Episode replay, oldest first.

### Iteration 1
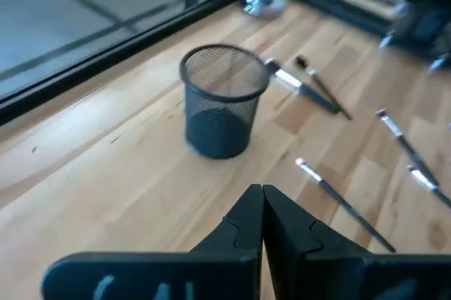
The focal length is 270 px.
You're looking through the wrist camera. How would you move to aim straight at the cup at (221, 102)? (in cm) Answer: Left: 2.8 centimetres; up: 1.5 centimetres

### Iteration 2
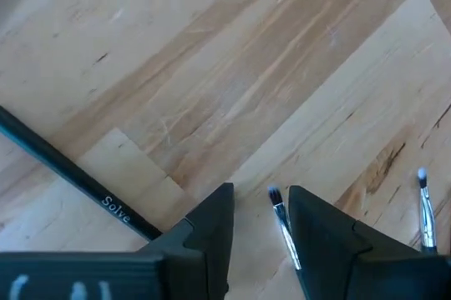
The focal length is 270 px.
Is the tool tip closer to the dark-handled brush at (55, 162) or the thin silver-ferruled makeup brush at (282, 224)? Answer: The thin silver-ferruled makeup brush

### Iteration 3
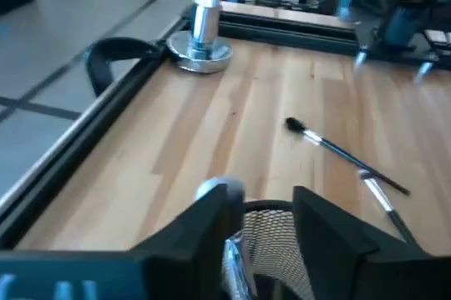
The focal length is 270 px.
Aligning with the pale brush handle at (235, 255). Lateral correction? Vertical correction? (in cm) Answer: Left: 1.3 centimetres; down: 2.9 centimetres
